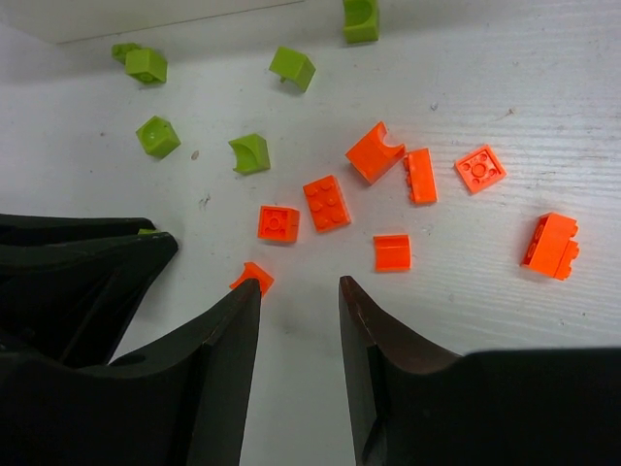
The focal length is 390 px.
1. Side offset from my fingertips to the orange brick at (278, 222)?
11 millimeters to the left
2. Side offset from my fingertips to the green brick at (292, 65)?
4 millimeters to the left
3. Side offset from my fingertips to the small orange lego at (479, 169)?
[A] 79 millimeters to the right
[B] 79 millimeters to the left
A
4. Side offset from my fingertips to the orange curved lego at (372, 157)?
[A] 32 millimeters to the left
[B] 32 millimeters to the right
B
5. tcp to the small orange lego at (479, 169) along the approach axis, how far
[A] 27 millimeters
[B] 49 millimeters
[C] 15 millimeters
B
